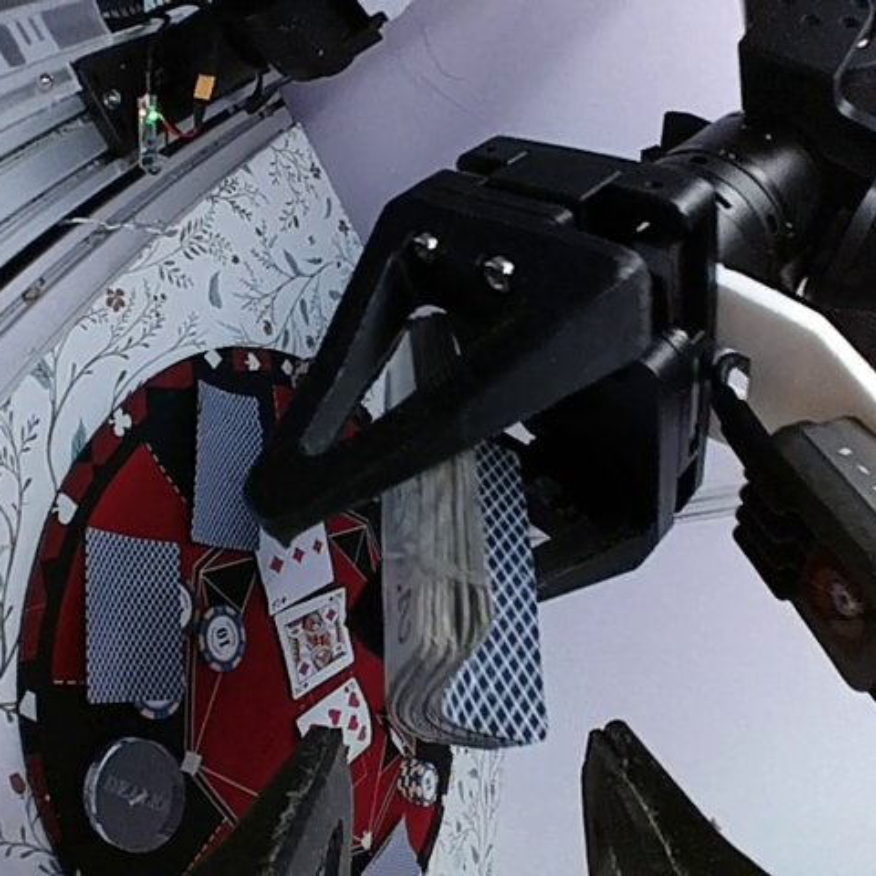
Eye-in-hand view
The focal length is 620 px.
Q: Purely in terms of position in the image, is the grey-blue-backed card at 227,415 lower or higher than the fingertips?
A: Higher.
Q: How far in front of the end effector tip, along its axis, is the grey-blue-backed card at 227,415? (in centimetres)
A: 28.6 cm.
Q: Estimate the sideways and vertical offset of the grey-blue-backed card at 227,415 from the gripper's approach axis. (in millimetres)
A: Left by 148 mm, then down by 63 mm.
